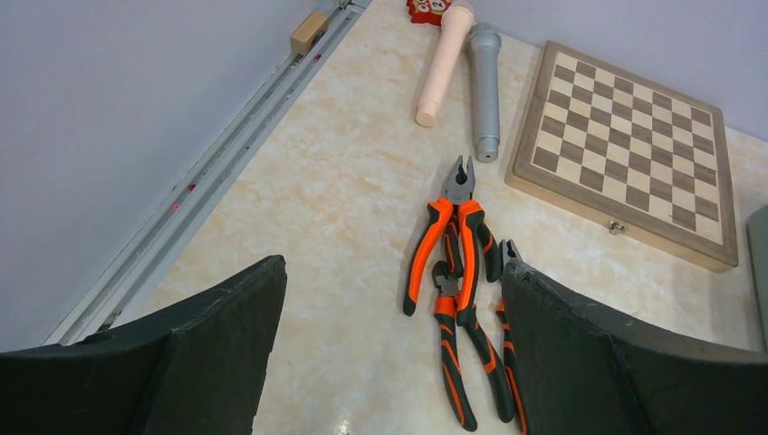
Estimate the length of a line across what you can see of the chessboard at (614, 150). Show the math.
Actual size ≈ 29.2 cm
Edges: (525, 114), (732, 198)
Size in the image = √((732 - 525)² + (198 - 114)²) = 223 px
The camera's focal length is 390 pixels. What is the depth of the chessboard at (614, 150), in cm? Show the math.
Distance from the camera = focal length × actual size / size in the image = 390 × 29.2 / 223 = 51.1 cm
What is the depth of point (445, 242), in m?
0.415
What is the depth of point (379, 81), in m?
0.537
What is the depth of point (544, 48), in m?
0.597
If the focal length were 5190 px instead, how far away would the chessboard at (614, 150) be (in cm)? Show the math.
Distance from the camera = focal length × actual size / size in the image = 5190 × 29.2 / 223 = 679.6 cm
